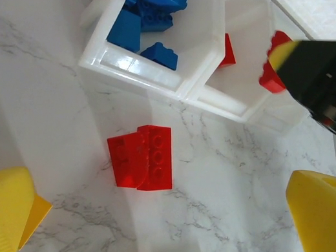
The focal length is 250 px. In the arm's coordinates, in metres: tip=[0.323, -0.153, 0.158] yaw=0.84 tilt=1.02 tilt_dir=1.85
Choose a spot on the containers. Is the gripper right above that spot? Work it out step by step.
Containers: pixel (139, 72)
Spot straight below the gripper: (41, 178)
Offset right in the image ≈ 0.066 m
Offset up in the image ≈ 0.098 m
Image right, in the arm's axes = (cos(yaw), sin(yaw)) = (cos(0.84), sin(0.84)) = (0.667, 0.745)
Image up, in the arm's axes = (-sin(yaw), cos(yaw)) = (-0.745, 0.667)
Move = offset right * image right + offset up * image up = 0.066 * (0.667, 0.745) + 0.098 * (-0.745, 0.667) = (-0.029, 0.115) m
Target = tip + move = (0.323, -0.153) + (-0.029, 0.115) = (0.294, -0.038) m
Distance to move = sqrt((-0.029)^2 + 0.115^2) = 0.119 m
Lined up (within 0.02 m)? 0.119 >= 0.02, so no
